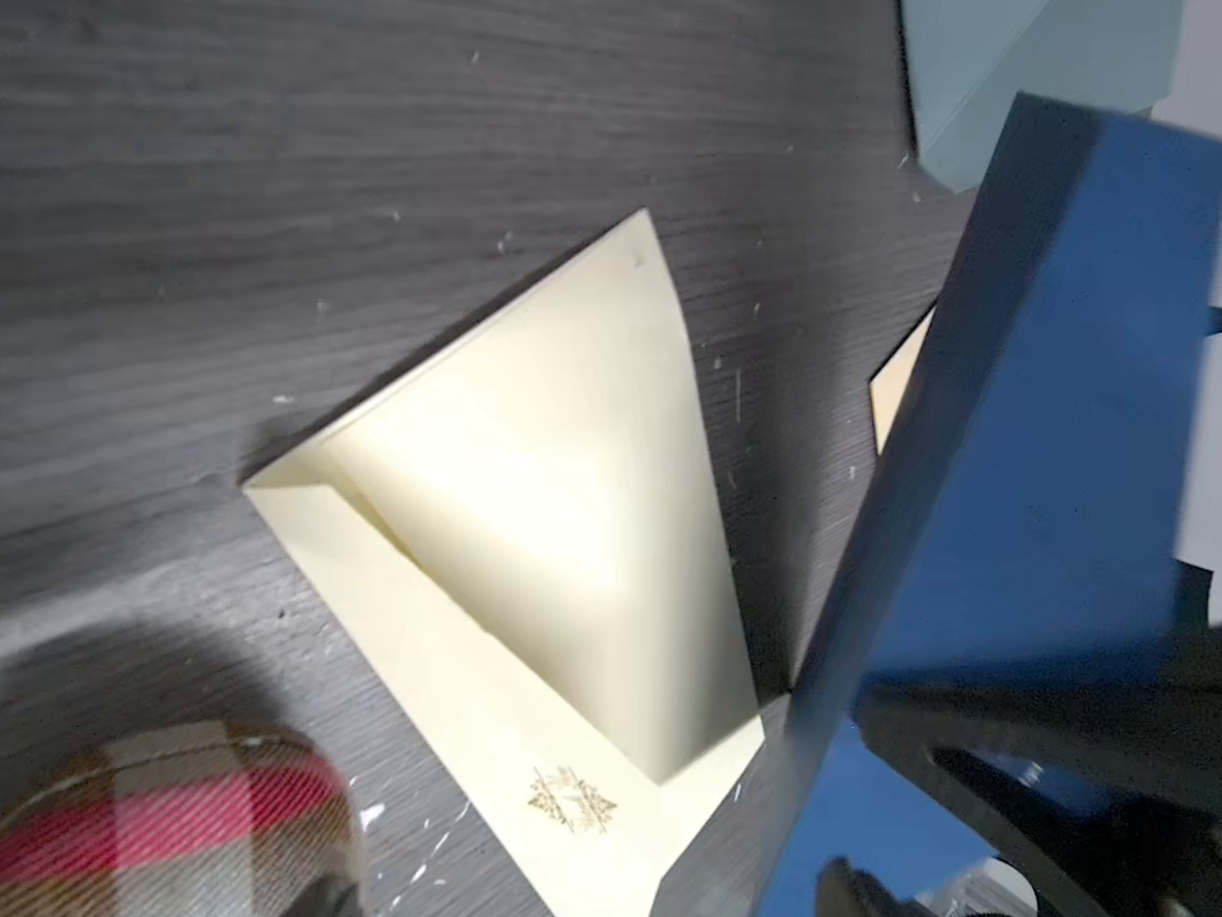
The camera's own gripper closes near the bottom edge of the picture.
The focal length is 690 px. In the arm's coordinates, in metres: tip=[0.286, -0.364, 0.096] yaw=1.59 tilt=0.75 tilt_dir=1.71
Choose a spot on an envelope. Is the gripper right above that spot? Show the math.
Envelope: at (496, 517)
Where the gripper would land: (339, 672)
Offset right in the image ≈ 0.040 m
Offset up in the image ≈ 0.023 m
Image right, in the arm's axes = (cos(yaw), sin(yaw)) = (cos(1.59), sin(1.59)) = (-0.019, 1.000)
Image up, in the arm's axes = (-sin(yaw), cos(yaw)) = (-1.000, -0.019)
Move = offset right × image right + offset up × image up = 0.040 × (-0.019, 1.000) + 0.023 × (-1.000, -0.019) = (-0.024, 0.040) m
Goal = tip + move = (0.286, -0.364) + (-0.024, 0.040) = (0.262, -0.324) m
Length of the move = √((-0.024)² + 0.040²) = 0.047 m
Lined up (within 0.02 m)? 0.047 ≥ 0.02, so no
